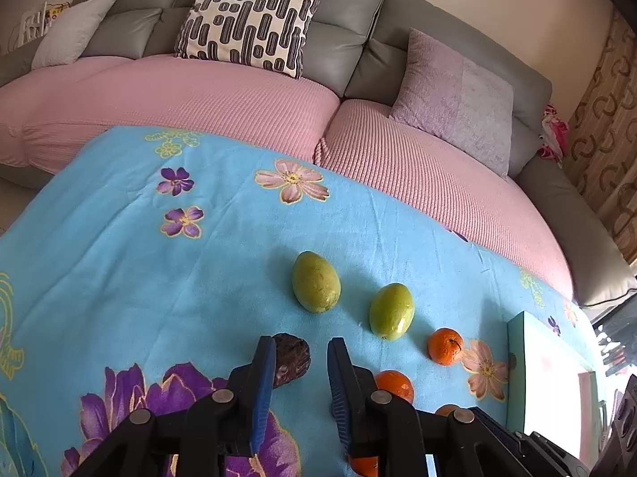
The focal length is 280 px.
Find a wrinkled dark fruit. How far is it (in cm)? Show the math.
Pixel: (292, 349)
Endpoints: (291, 334), (292, 380)
Span in pixels = sqrt((292 - 291)^2 + (380 - 334)^2) = 46 px
True span: about 3.1 cm
Depth = focal length * true span / span in pixels = 280 * 3.1 / 46 = 18.9 cm
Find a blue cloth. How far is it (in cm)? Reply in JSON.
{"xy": [108, 315], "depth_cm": 16.8}
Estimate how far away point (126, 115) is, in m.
0.37
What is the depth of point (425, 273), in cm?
28.8
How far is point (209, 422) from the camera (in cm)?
6.2
